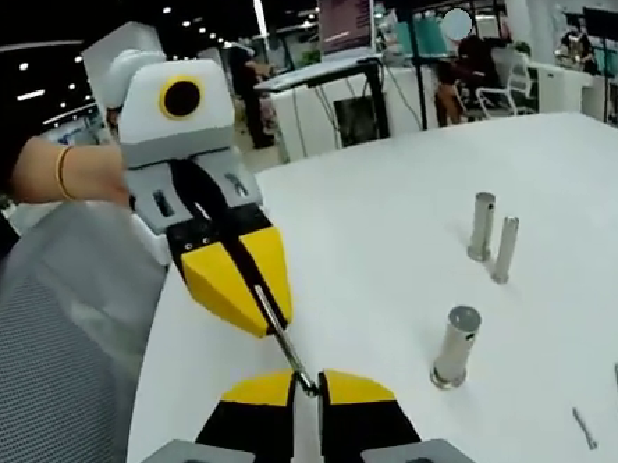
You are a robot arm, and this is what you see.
the point at column 315, row 212 depth (from camera) (cm): 39.8
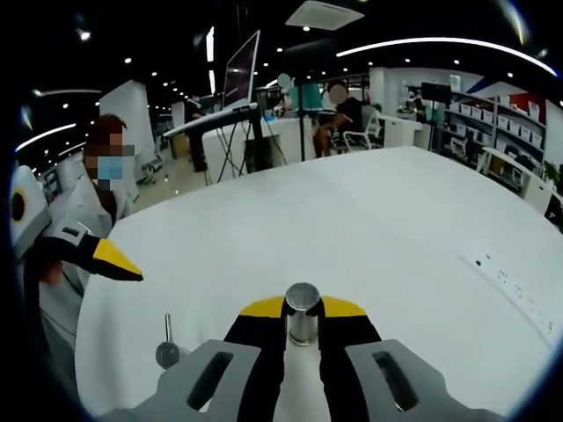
the point at column 157, row 178 depth (from camera) (cm): 318.7
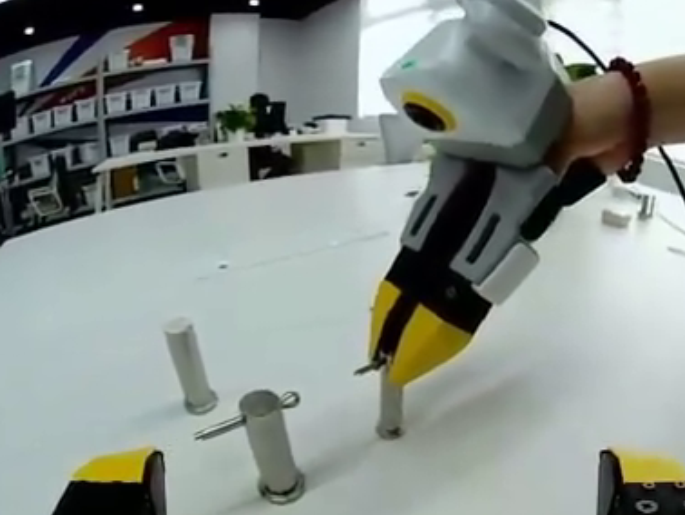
the point at column 64, row 336 depth (from camera) (cm): 32.0
